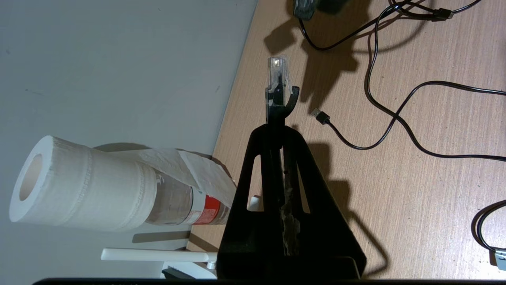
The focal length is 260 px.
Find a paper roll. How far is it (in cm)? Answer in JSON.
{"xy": [85, 189], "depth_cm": 22.7}
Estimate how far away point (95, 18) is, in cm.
31.6
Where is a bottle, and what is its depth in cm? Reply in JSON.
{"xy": [183, 207], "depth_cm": 32.8}
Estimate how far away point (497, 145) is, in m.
0.28
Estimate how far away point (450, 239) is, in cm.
28.5
